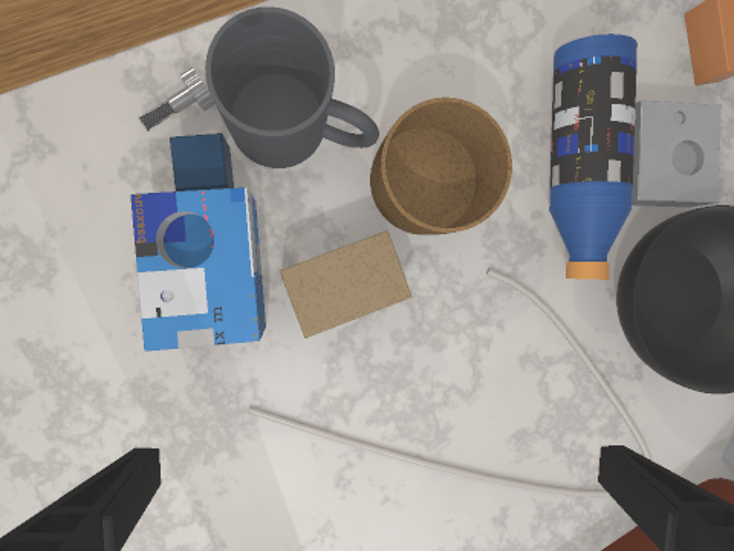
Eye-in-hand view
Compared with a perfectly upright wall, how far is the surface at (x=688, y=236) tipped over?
50 degrees
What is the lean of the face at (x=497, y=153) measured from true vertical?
1 degree
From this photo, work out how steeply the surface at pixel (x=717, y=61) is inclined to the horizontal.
89 degrees
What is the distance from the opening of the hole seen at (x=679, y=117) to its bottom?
0.003m
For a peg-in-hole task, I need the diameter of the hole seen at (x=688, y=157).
0.027m
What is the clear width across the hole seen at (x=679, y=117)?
0.010m
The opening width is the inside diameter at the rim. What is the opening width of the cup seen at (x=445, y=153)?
0.083m
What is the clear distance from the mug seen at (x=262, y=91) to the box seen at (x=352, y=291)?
0.058m
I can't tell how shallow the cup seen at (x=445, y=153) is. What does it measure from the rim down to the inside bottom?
0.059m
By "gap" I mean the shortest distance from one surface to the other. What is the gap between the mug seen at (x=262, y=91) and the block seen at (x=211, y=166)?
0.005m
